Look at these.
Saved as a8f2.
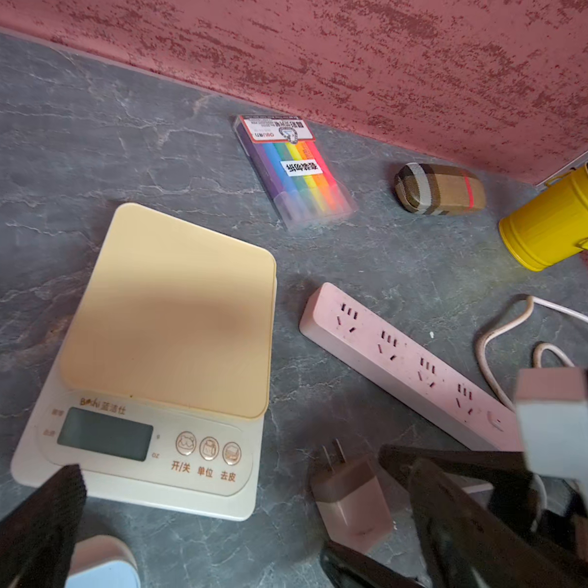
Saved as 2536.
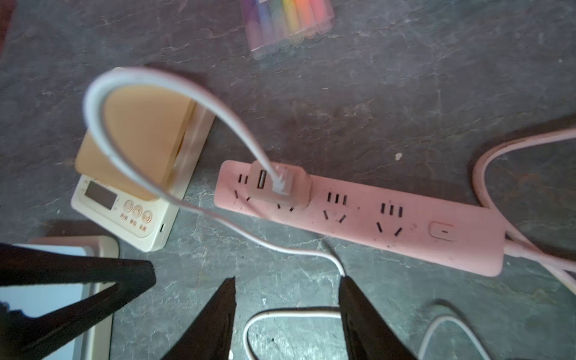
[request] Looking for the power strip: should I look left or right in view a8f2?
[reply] right
